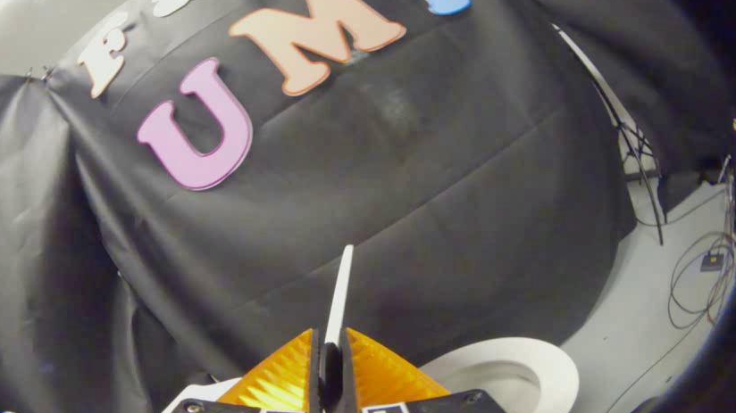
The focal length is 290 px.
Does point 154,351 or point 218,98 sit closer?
point 154,351

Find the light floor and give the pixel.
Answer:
(645,293)

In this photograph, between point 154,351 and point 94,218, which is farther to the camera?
point 94,218

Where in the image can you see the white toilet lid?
[341, 293]

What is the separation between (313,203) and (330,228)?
0.063m

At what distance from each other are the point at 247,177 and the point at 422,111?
38.7cm

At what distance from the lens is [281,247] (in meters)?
0.548

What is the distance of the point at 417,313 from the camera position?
0.544 meters

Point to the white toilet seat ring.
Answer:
[538,374]

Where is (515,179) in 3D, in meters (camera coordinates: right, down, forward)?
(0.308, -0.061, 0.538)

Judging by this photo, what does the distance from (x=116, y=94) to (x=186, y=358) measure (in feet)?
2.938

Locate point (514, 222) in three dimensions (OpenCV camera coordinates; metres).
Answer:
(0.306, 0.039, 0.539)

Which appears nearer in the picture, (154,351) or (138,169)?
(154,351)

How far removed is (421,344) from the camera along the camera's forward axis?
0.544 meters

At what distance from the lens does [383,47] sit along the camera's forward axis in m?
0.527

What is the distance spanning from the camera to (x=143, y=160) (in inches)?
22.31

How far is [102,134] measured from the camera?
22.38 inches

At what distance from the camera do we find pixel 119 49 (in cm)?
55.3

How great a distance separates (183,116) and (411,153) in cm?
53.9

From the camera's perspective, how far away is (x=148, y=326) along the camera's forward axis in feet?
1.415
